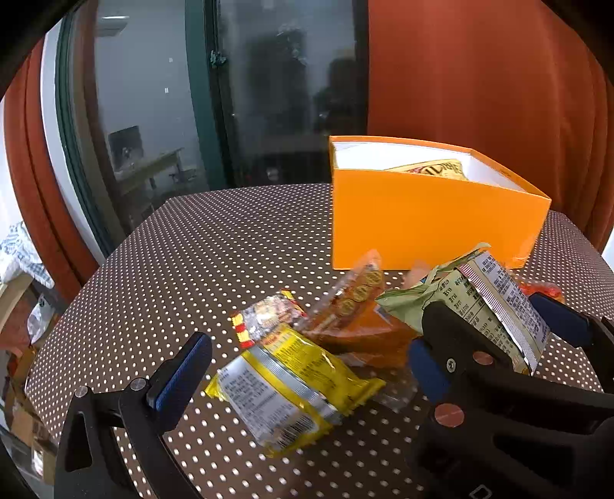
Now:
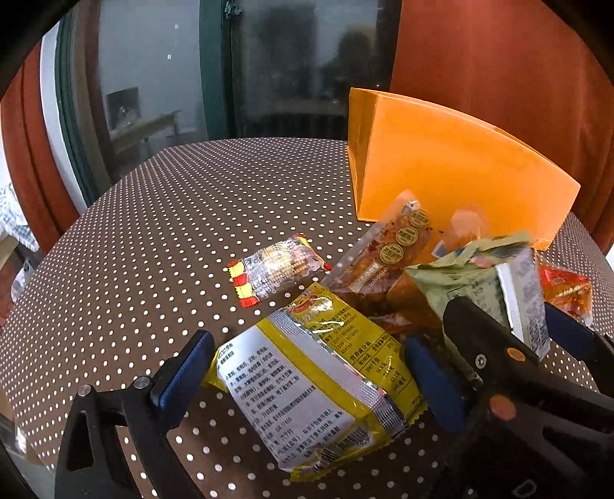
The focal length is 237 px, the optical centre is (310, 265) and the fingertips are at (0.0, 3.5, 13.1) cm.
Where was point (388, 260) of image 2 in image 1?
[343, 312]
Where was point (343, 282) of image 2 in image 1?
[308, 327]
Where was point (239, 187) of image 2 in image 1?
[238, 244]
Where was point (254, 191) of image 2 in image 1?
[250, 247]
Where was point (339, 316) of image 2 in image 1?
[294, 345]
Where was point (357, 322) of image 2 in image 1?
[306, 348]
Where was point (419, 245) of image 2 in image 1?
[367, 302]
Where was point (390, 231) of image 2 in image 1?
[349, 288]
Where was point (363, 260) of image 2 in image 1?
[325, 312]
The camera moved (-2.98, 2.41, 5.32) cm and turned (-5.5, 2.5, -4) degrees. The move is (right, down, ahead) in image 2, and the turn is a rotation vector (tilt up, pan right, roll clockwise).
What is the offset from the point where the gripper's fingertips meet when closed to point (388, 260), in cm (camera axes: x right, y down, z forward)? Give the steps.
In image 1: (343, 312)
Lens distortion: small
Without the rotation = (343, 312) rotated by (5.5, -2.5, 4) degrees = (330, 290)
Disparity in x = 330 − 388 = -58 px
Pixels from centre = 330 − 310 = 20 px
Depth = (focal length × move right − pixels from centre × move ahead) / disparity = (237 × (-2.98) − 20 × 5.32) / (-58) = (-706.26 − 106.4) / (-58) = -812.66 / (-58) = 14.0 cm
Right of the camera ≈ 4.8 cm
Down from the camera ≈ -0.3 cm
Offset = (right, down, depth) − fingertips = (4.8, -0.3, 14.0) − (0.0, 3.5, 13.1) = (4.8, -3.8, 0.9) cm
Between the fingers? no
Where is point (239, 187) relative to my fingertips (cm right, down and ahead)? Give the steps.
In image 1: (238, 244)
Lens distortion: too large to triangulate
Estimated depth ≈ 26.8 cm
Right of the camera ≈ -8.6 cm
Down from the camera ≈ -9.4 cm
Offset = (right, down, depth) − fingertips = (-8.6, -9.4, 26.8) − (0.0, 3.5, 13.1) = (-8.6, -12.9, 13.7) cm
Between the fingers? no
